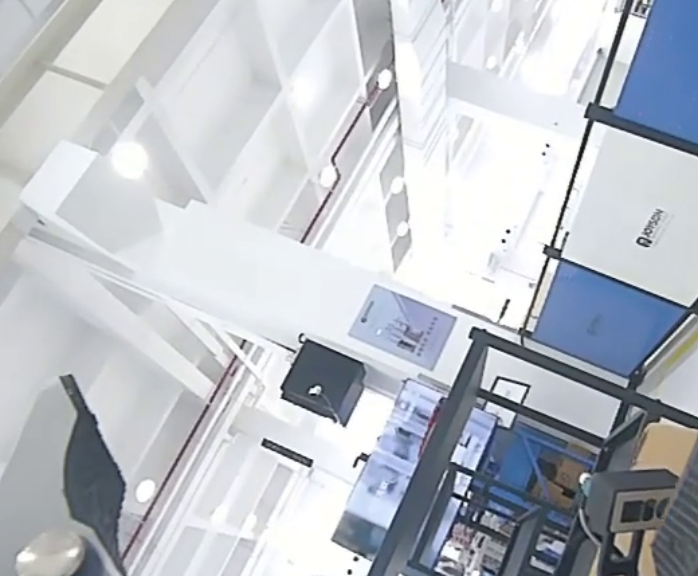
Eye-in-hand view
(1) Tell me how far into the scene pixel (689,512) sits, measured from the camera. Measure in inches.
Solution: 3.5 inches
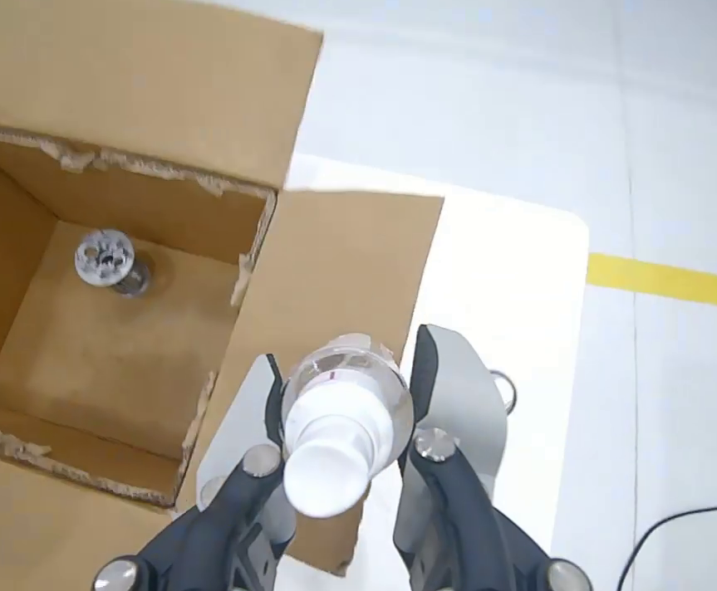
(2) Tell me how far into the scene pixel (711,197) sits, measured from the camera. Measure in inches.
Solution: 47.3 inches
